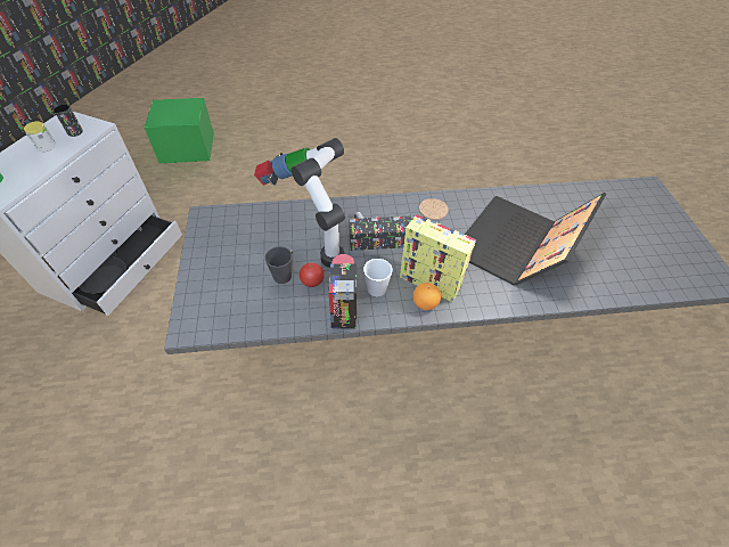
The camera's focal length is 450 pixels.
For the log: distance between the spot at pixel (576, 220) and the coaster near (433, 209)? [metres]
about 0.44 m
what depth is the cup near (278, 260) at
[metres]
about 1.30 m
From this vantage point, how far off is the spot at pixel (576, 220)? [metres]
about 1.30 m
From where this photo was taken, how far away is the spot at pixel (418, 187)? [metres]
about 2.87 m
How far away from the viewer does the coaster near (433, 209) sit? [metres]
about 1.50 m
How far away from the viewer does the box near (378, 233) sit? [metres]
about 1.33 m
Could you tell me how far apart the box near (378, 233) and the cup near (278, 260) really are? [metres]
about 0.30 m
